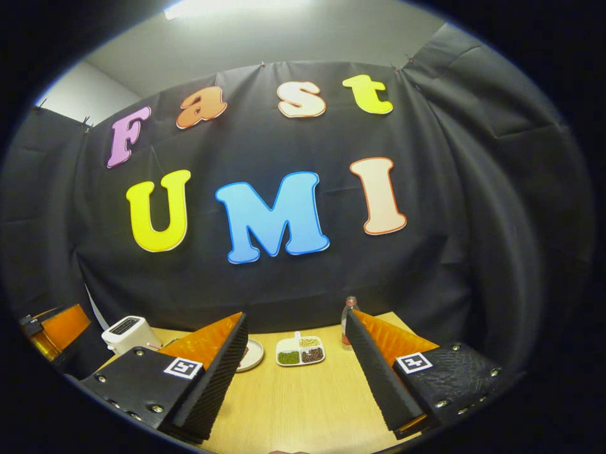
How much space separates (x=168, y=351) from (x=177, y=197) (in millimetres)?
719

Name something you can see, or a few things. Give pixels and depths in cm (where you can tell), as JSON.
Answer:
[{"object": "bright light", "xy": [227, 7]}, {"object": "big black cloth", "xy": [454, 208], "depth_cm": 64.7}, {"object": "light wooden table", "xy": [303, 397]}]

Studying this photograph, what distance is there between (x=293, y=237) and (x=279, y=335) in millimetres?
431

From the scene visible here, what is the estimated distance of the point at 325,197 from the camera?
677 mm

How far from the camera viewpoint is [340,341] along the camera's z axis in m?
0.59

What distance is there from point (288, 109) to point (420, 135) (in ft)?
1.83

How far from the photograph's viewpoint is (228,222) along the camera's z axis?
66.3 cm

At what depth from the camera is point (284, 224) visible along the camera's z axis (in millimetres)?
670

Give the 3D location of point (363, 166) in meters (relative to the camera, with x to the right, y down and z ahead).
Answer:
(0.217, -0.244, 0.675)

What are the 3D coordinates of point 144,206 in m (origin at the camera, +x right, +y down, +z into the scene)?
(-0.615, -0.096, 0.611)

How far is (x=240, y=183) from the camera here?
0.66 metres

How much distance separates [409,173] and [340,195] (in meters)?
0.30

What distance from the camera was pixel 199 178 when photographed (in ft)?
2.16

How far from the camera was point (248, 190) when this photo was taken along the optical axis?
0.66 m

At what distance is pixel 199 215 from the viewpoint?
2.159 ft
